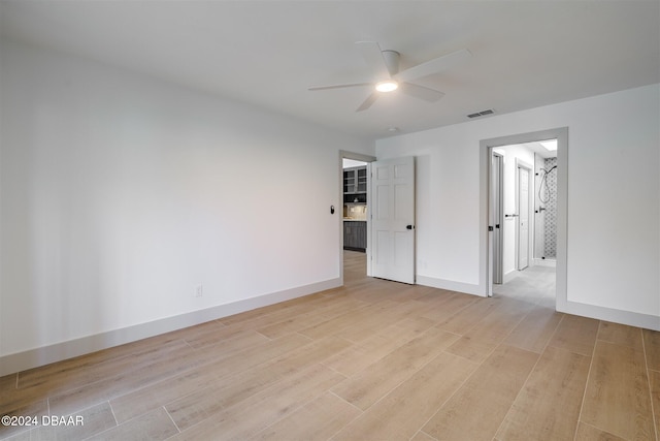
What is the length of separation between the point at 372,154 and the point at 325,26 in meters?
3.60

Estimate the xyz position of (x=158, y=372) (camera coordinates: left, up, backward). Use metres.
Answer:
(1.35, -1.19, -2.36)

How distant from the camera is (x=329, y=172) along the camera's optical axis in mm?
4785

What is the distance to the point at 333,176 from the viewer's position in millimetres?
4852

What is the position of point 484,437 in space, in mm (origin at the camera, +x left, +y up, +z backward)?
(-856, -1203, -1669)

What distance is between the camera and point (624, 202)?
3264mm

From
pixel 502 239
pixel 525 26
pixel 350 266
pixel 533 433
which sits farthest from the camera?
pixel 350 266

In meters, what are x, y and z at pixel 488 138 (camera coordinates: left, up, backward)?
(-2.24, 1.15, -4.26)

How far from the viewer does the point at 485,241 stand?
4289mm

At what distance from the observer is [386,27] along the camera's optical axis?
2.08 m

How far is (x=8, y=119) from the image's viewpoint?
7.48 ft

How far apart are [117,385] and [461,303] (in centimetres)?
380

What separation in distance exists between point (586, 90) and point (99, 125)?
192 inches

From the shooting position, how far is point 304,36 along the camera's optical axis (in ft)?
7.28

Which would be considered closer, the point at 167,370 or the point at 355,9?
the point at 355,9

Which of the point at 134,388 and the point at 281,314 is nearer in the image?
the point at 134,388

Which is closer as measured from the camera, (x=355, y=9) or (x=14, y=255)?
(x=355, y=9)

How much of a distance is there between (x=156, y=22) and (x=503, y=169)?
5369 mm

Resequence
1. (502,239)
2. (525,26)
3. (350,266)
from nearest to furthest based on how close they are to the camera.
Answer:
(525,26) → (502,239) → (350,266)

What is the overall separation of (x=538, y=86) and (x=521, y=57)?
82 centimetres

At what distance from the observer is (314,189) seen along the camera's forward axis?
457cm

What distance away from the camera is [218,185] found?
11.4 feet

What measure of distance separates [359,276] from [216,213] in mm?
3159
